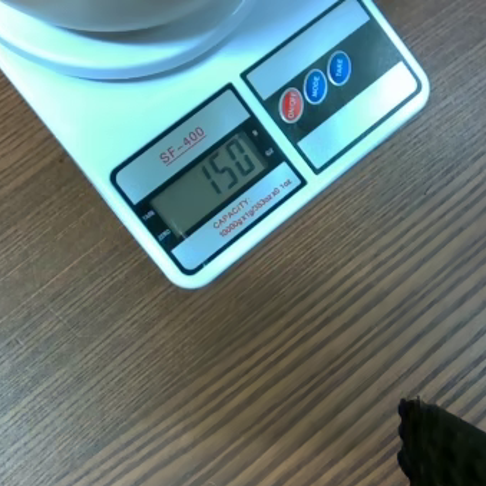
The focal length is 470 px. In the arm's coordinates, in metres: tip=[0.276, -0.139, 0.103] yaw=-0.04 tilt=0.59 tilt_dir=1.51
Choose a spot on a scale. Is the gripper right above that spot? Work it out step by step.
Scale: at (211, 112)
Going straight down, the gripper lands at: (189, 367)
Offset right in the picture ≈ 0.008 m
Offset up in the picture ≈ 0.109 m
Picture right, in the arm's axes = (cos(yaw), sin(yaw)) = (cos(-0.04), sin(-0.04)) = (0.999, -0.040)
Picture up, in the arm's axes = (-sin(yaw), cos(yaw)) = (0.040, 0.999)
Move = offset right * picture right + offset up * picture up = 0.008 * (0.999, -0.040) + 0.109 * (0.040, 0.999) = (0.012, 0.109) m
New position = tip + move = (0.276, -0.139) + (0.012, 0.109) = (0.288, -0.030) m
Length of the move = sqrt(0.012^2 + 0.109^2) = 0.110 m
Lined up (within 0.02 m)? 0.110 >= 0.02, so no
